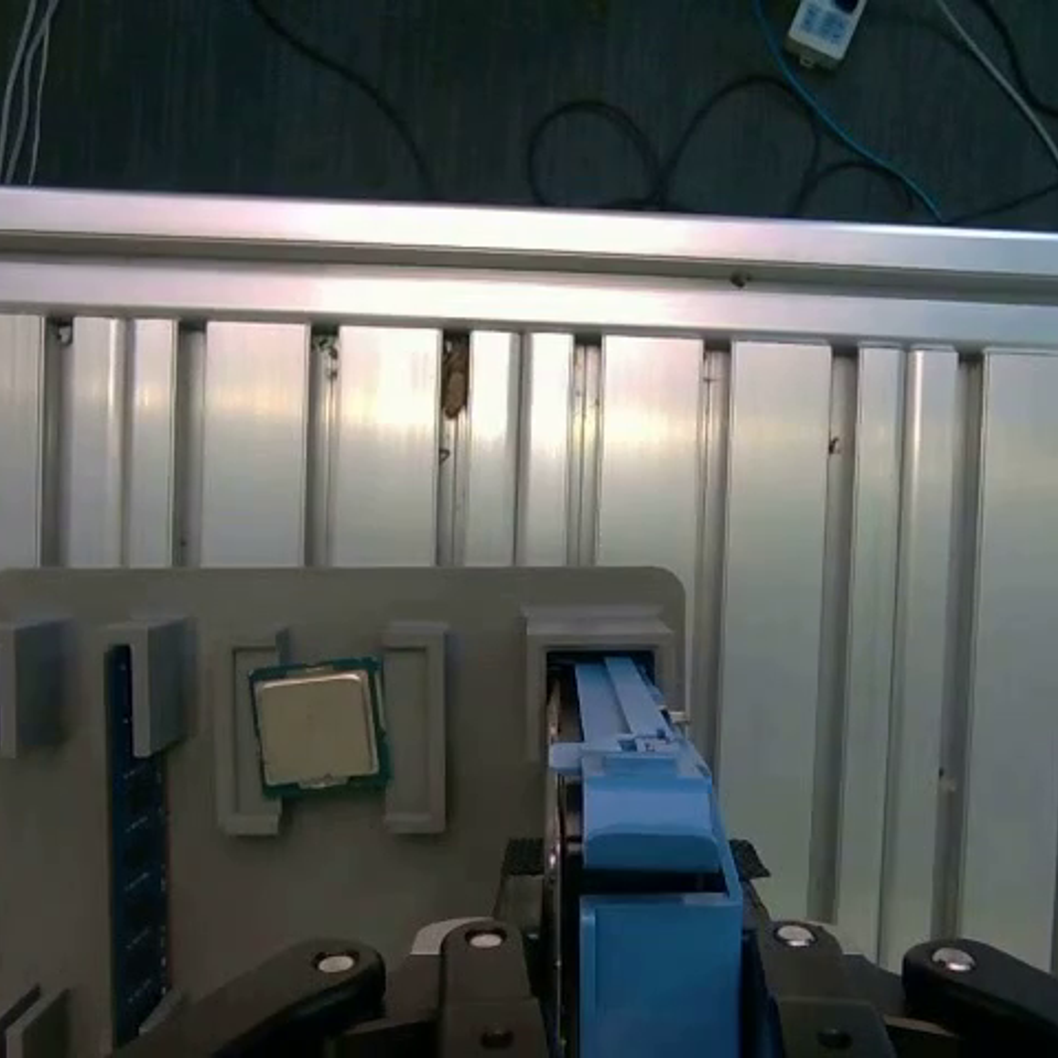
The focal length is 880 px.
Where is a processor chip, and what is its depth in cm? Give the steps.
Pixel: (314, 710)
Edges: (313, 667), (324, 788)
Size in pixels = √((324 − 313)² + (788 − 667)²) = 121 px
True size ≈ 3.5 cm
Distance = focal length × true size / size in pixels = 880 × 3.5 / 121 = 25.5 cm
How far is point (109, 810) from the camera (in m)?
0.232
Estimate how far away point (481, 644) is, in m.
0.260
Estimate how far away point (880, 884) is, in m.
0.276
